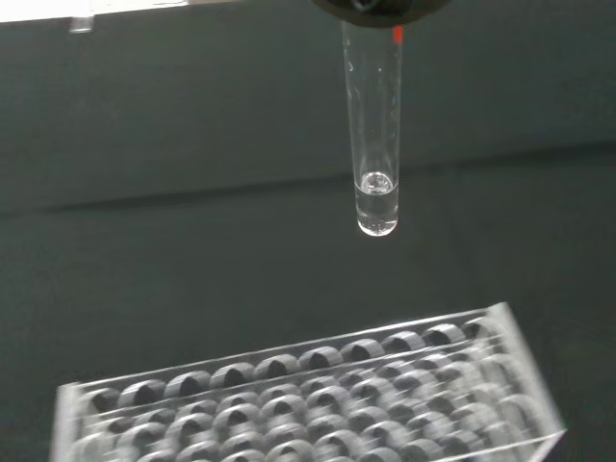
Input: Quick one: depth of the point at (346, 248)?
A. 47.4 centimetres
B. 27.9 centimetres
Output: A. 47.4 centimetres
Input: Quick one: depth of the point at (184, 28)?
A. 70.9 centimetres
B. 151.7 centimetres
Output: A. 70.9 centimetres
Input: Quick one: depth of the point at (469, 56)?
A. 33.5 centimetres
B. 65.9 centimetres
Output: B. 65.9 centimetres
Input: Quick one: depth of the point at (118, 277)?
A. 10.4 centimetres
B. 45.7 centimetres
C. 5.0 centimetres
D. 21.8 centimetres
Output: B. 45.7 centimetres
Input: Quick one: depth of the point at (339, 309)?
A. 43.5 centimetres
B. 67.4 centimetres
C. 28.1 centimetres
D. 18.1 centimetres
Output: A. 43.5 centimetres
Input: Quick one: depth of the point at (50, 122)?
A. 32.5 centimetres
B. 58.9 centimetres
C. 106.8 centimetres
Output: B. 58.9 centimetres
